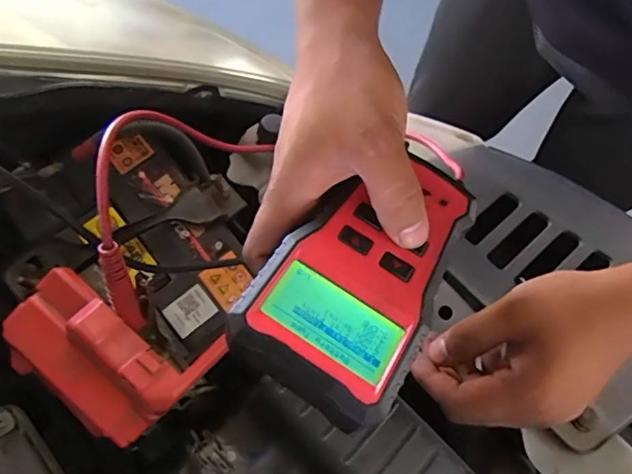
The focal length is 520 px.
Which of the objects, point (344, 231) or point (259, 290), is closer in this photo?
point (259, 290)

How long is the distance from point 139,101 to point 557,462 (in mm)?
388

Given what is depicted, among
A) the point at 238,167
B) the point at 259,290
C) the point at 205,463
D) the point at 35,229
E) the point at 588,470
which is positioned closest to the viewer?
the point at 259,290

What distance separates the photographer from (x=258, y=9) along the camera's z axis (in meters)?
1.540

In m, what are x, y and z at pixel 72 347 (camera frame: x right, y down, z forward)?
(-0.151, 0.069, 0.324)

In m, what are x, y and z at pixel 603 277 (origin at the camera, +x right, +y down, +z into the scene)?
(0.171, 0.024, 0.310)

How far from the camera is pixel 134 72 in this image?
39.1 cm

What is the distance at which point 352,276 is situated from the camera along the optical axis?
0.259m

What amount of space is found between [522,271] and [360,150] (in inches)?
8.93

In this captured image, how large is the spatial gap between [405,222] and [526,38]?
419 millimetres

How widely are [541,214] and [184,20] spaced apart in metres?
0.349

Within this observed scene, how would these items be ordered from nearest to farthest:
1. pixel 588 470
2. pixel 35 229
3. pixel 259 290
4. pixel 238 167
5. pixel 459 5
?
pixel 259 290 < pixel 588 470 < pixel 35 229 < pixel 238 167 < pixel 459 5

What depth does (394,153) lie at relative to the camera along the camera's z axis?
24.7 cm

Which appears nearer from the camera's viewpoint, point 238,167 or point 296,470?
point 296,470

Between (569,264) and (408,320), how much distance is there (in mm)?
237

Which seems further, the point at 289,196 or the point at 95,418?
the point at 95,418

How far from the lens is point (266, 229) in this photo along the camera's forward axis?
0.276 m

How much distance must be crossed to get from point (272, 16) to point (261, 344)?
4.929 ft

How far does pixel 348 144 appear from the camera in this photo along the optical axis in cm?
24.9

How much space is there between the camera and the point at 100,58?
0.380m

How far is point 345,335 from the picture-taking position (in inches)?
9.61

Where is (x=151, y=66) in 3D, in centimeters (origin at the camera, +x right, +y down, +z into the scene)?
(-12.6, -13.1, 39.9)

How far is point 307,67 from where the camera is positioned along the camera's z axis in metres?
0.262
